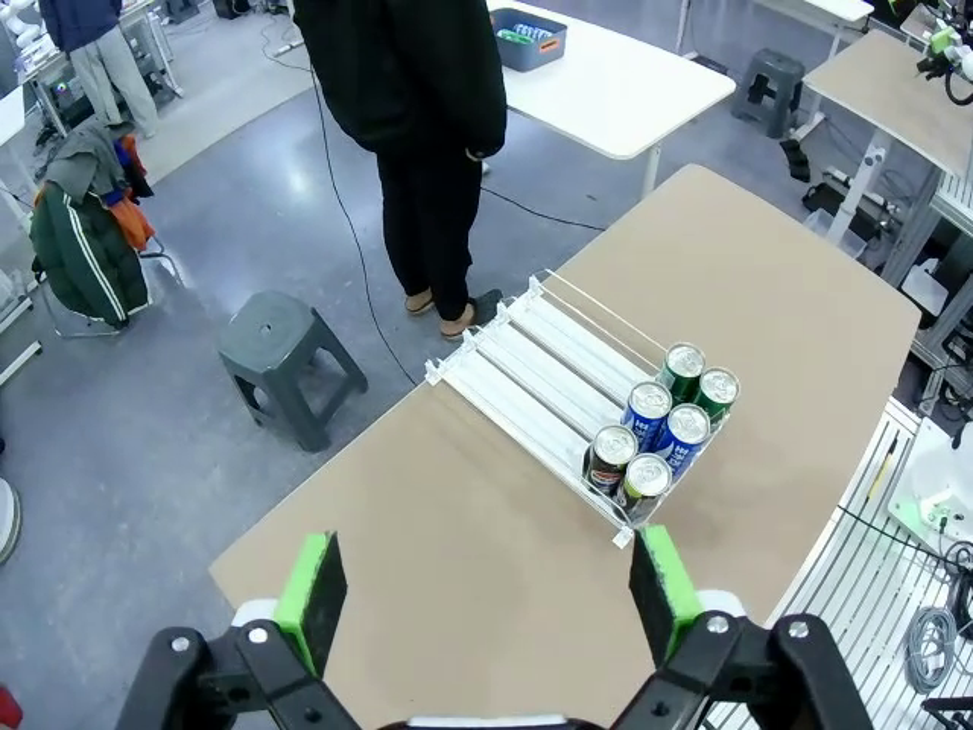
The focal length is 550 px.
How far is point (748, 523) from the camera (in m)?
0.670
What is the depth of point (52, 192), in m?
1.440
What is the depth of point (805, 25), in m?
3.247
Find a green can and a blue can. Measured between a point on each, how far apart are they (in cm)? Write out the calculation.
Green can: at (684, 364), depth ≈ 64.6 cm
Blue can: at (684, 434), depth ≈ 59.6 cm
Gap in the image plane ≈ 8.2 cm
Depth gap = 64.6 − 59.6 = 5.0 cm
Distance = √(gap in the image plane² + depth gap²) = √(8.2² + 5.0²) = 9.6 cm
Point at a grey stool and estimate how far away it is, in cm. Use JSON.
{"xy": [275, 335], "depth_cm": 147.4}
